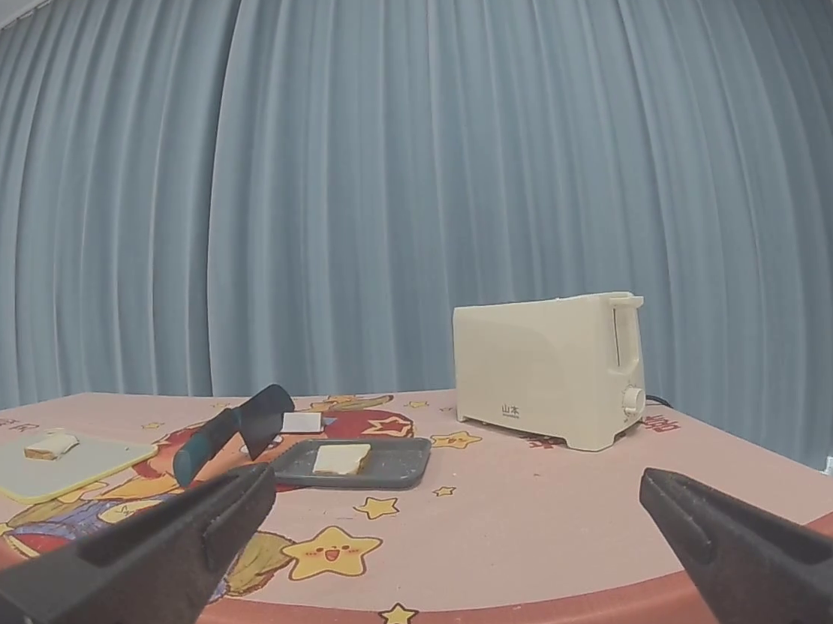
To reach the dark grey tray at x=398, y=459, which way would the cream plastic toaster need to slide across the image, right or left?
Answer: Left
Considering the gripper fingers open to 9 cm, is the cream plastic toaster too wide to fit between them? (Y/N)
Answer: Y
